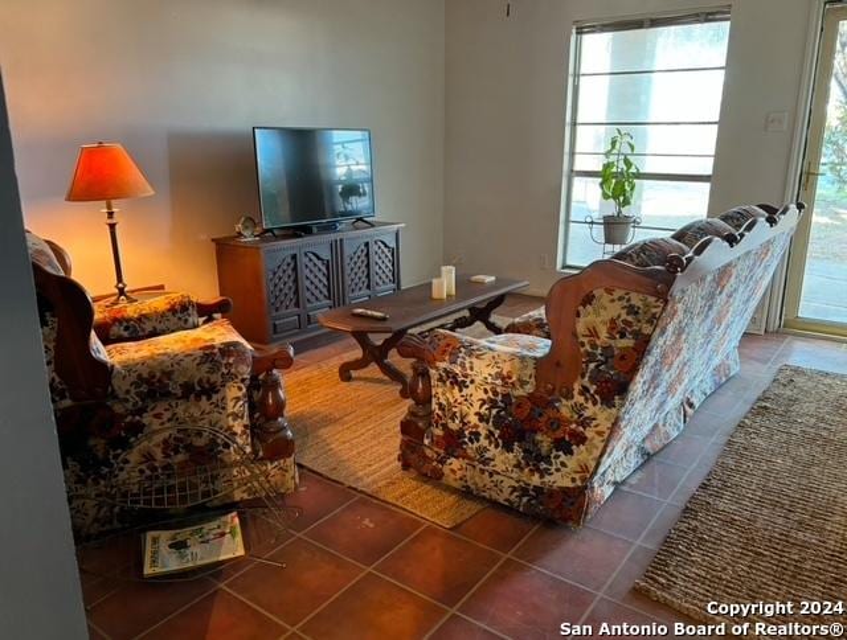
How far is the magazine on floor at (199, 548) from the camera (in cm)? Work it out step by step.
Edges: (142, 556), (242, 533)
Real size across the line of sight: about 33.5 cm
Size in the image = sqrt((242 - 142)^2 + (556 - 533)^2) = 103 px
Focal length: about 640 px
Distance = focal length * real size / size in the image = 640 * 33.5 / 103 = 208.2 cm
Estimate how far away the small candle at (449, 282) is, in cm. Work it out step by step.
Edges: (448, 265), (448, 296)
Real size across the line of sight: about 18.0 cm
Size in the image = 296 - 265 = 31 px
Distance = focal length * real size / size in the image = 640 * 18.0 / 31 = 371.6 cm
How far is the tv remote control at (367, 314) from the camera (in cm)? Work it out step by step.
Edges: (351, 310), (388, 317)
Real size across the line of sight: about 19.2 cm
Size in the image = sqrt((388 - 351)^2 + (317 - 310)^2) = 38 px
Distance = focal length * real size / size in the image = 640 * 19.2 / 38 = 323.4 cm
